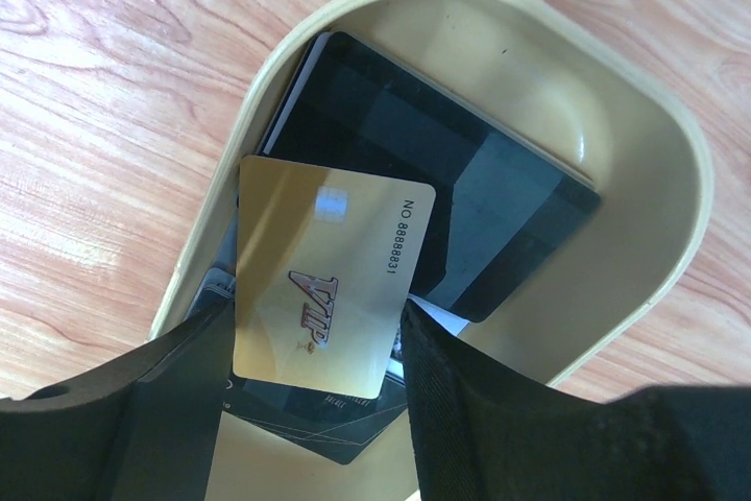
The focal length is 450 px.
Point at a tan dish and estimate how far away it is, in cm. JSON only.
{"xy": [500, 51], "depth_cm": 11.3}
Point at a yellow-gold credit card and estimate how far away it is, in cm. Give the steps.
Location: (331, 221)
Edge pixels: (236, 265), (407, 292)
Span in pixels = sqrt((407 - 236)**2 + (292 - 265)**2) = 173 px
Actual span ~ 5.0 cm
Depth = focal length * actual span / span in pixels = 450 * 5.0 / 173 = 13.0 cm
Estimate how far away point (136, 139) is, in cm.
13.2
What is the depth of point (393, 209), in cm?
11.9
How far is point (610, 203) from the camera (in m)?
0.121
